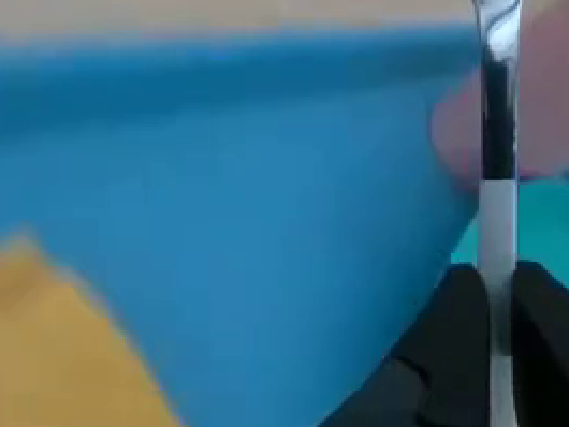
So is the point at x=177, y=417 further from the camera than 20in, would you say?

No.

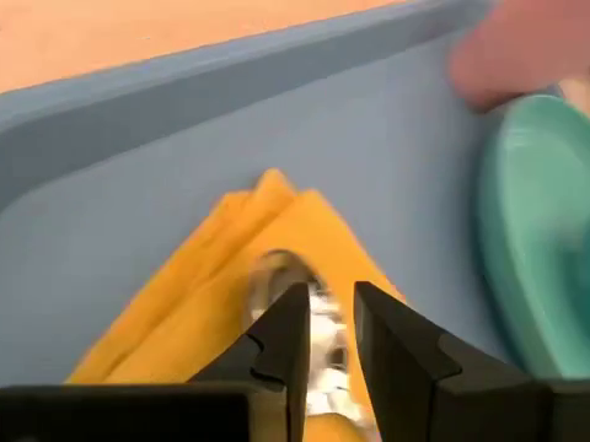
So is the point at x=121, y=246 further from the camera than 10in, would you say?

No.

